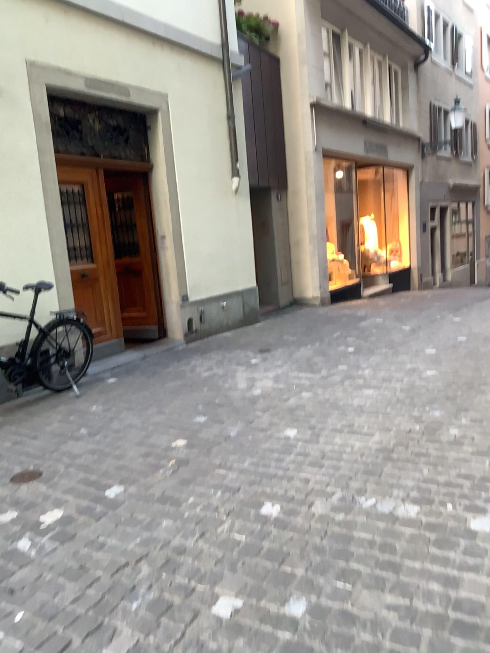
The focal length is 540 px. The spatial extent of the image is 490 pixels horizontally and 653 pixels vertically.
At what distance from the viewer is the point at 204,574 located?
2.19 metres

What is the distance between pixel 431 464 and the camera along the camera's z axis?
2.93m

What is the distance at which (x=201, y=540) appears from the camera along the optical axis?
2.44 metres

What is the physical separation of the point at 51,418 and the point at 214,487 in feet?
6.19

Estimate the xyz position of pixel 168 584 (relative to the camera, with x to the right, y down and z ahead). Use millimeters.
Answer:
(-299, 1050, 2152)

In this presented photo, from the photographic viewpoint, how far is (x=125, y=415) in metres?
4.22

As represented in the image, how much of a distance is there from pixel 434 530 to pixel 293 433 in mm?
1419

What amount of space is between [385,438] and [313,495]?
83 centimetres

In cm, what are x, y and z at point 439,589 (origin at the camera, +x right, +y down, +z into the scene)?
(70, 97, 195)

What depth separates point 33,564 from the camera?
2393mm

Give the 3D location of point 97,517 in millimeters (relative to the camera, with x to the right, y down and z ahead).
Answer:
(-741, 1002, 2740)

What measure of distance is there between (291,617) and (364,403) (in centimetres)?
242

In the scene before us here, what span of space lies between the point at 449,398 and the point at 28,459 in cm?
297

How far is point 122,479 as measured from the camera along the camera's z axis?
3145 millimetres

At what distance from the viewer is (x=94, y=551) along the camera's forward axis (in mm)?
2445

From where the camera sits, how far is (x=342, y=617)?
186 cm

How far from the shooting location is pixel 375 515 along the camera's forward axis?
2.49m
